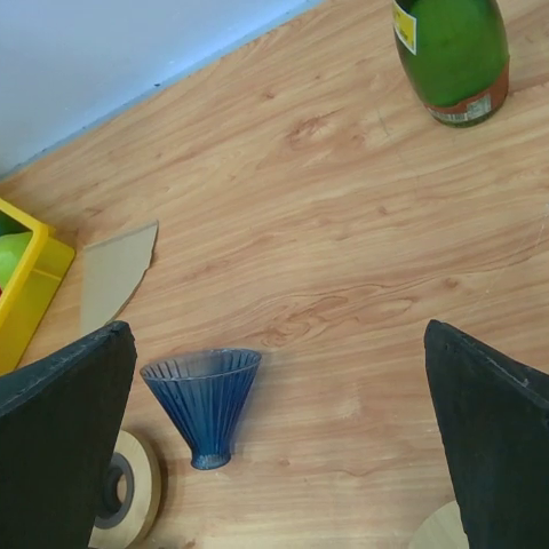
What's the sideways correction so the jaws line up with the green bottle seen at (451, 37)? Report lengths in inches. Answer: Right: 4.4 in.
How far does the hand have to reach forward to get level with the green bottle seen at (451, 37)? Report lengths in inches. Answer: 8.7 in.
